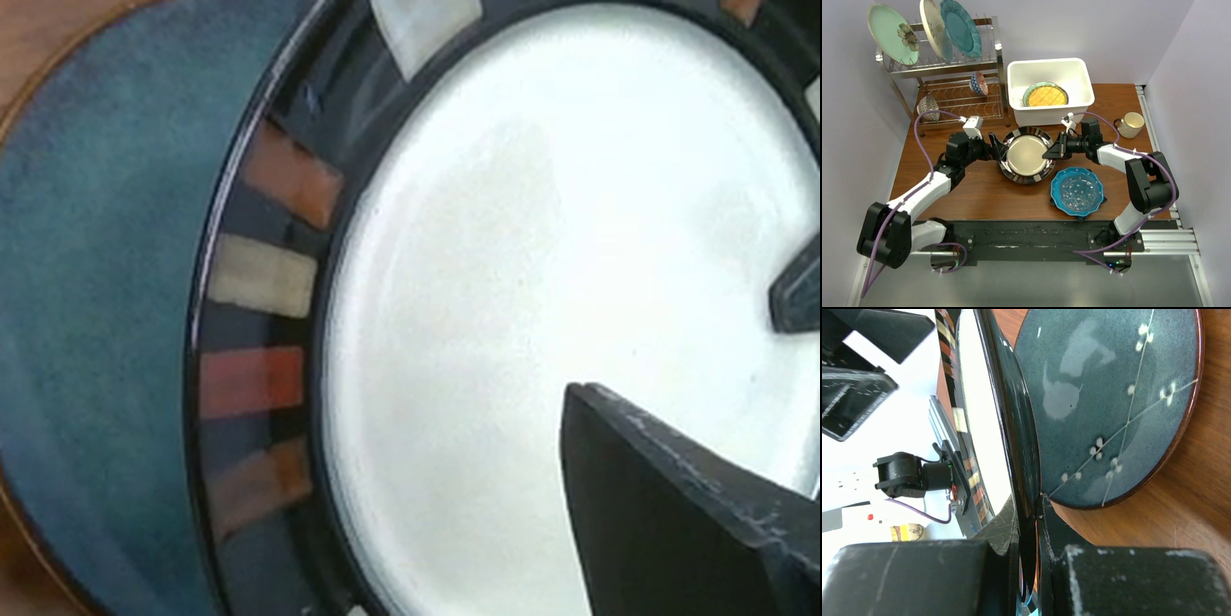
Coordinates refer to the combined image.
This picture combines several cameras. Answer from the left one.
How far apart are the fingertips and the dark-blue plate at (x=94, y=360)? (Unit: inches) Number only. 4.8
